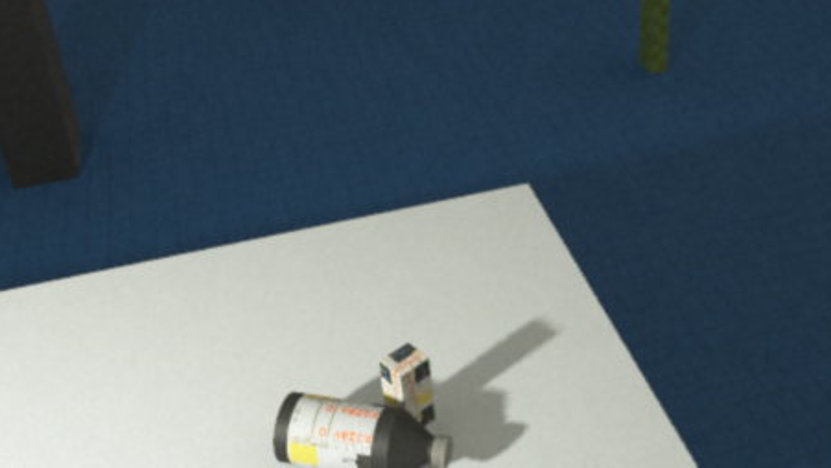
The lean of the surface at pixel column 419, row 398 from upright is 0°.
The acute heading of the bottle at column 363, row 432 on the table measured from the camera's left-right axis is 18°.
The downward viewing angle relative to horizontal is 36°.
